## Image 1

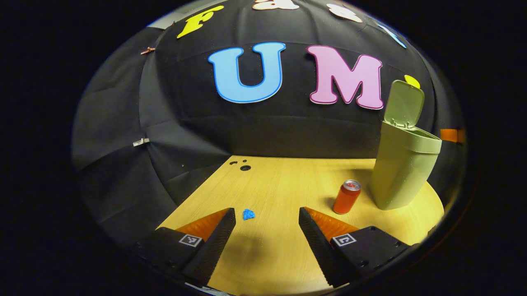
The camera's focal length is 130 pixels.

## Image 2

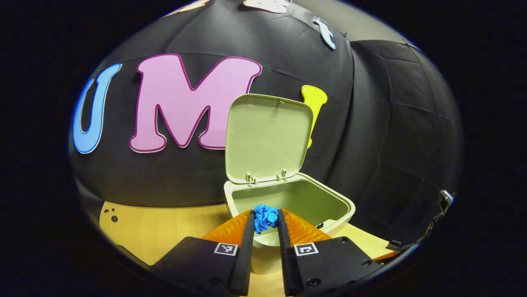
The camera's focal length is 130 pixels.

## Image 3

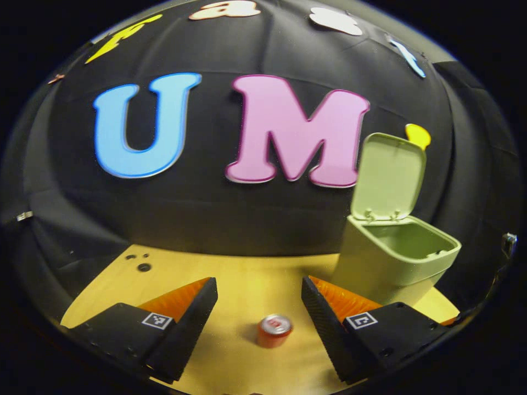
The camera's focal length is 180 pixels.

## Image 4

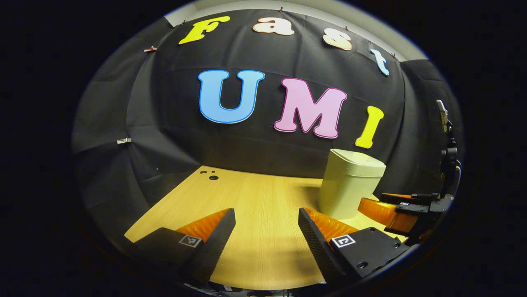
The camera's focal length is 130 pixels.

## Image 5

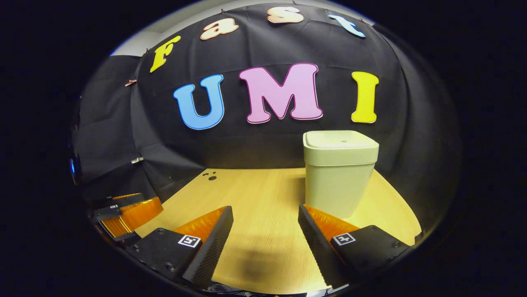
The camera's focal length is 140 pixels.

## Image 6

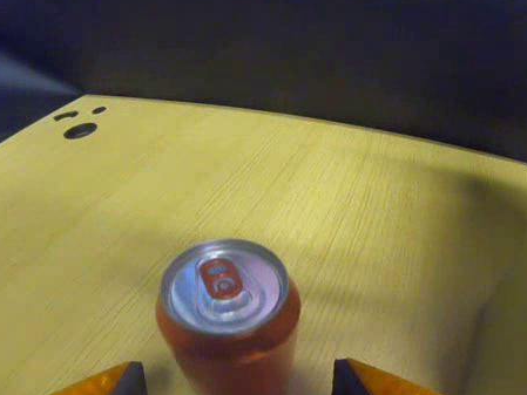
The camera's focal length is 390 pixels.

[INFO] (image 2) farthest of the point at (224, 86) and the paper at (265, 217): the point at (224, 86)
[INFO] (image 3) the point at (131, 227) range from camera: 0.47 metres
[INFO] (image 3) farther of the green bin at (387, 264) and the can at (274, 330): the can
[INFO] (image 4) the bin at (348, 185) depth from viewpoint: 0.35 metres
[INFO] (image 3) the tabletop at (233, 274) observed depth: 0.49 metres
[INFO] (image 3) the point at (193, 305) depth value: 0.09 metres
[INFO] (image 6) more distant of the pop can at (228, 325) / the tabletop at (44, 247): the tabletop
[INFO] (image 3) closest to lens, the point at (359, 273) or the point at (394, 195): the point at (359, 273)
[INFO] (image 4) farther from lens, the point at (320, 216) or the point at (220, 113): the point at (220, 113)
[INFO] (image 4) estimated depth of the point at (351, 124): 0.60 metres
